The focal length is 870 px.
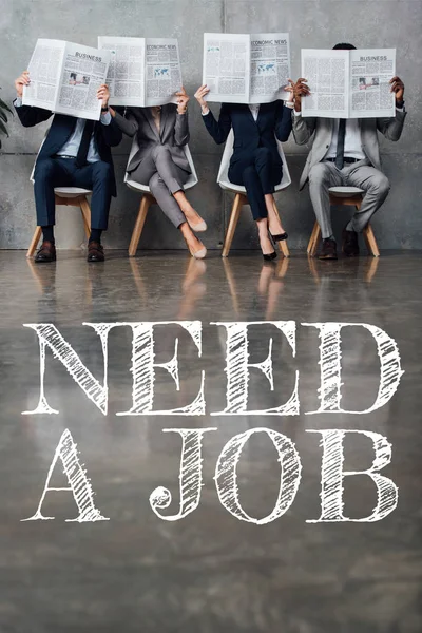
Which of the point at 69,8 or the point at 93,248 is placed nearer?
the point at 93,248

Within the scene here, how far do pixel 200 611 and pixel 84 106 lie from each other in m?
4.35

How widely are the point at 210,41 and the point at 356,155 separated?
1.14 m

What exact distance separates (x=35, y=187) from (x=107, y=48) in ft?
3.11

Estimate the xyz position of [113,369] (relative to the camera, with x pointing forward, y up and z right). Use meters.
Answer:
(2.16, -0.13, -0.24)

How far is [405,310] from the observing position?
3.00 metres

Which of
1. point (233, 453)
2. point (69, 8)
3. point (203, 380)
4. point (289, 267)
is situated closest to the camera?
point (233, 453)

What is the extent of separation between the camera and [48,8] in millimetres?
6031

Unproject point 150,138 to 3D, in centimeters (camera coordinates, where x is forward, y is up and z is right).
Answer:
(552, 112, -38)

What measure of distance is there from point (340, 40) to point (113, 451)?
5.14 m

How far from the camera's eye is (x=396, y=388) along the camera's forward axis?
202cm

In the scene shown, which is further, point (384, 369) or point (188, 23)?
point (188, 23)

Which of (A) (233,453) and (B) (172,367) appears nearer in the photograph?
(A) (233,453)

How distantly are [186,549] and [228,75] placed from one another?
4.37m

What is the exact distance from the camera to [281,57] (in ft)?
17.3

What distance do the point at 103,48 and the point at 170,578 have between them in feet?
14.9

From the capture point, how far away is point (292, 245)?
626 cm

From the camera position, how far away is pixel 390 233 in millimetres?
6301

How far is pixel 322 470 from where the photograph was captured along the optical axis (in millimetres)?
1499

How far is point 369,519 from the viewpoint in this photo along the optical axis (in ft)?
4.44

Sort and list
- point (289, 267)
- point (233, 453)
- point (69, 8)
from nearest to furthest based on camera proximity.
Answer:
point (233, 453) < point (289, 267) < point (69, 8)

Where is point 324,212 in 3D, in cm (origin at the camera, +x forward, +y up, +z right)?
(532, 63, 69)

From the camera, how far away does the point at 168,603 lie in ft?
3.83
